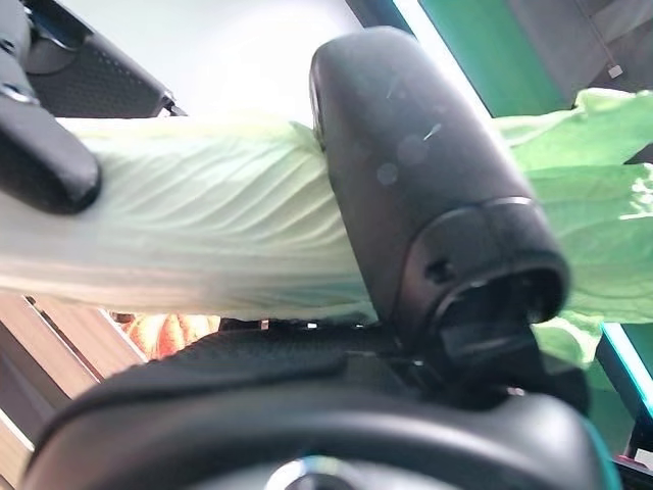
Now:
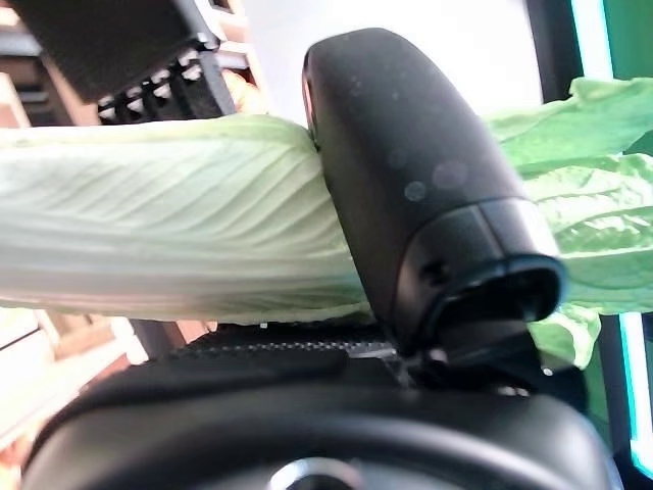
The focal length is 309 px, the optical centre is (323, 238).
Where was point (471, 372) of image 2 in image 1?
on the gripper
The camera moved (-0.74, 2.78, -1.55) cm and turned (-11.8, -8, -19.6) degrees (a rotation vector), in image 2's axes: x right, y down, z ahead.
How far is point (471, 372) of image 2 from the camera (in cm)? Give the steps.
In image 1: it moves with the camera, so can't triangulate
Estimated depth ~ 5.7 cm
